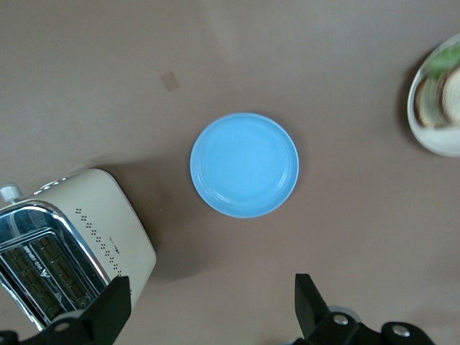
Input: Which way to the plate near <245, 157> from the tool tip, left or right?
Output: Right.
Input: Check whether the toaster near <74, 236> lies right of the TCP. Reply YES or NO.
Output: NO.
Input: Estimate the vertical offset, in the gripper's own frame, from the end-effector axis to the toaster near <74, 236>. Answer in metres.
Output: 0.044 m down.
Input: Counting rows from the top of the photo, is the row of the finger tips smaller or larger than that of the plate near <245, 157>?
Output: Larger.
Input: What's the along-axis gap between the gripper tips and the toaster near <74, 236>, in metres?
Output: 0.222 m.
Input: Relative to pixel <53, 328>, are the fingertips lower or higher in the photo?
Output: Higher.
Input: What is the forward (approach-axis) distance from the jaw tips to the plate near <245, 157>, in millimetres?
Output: 363 mm.
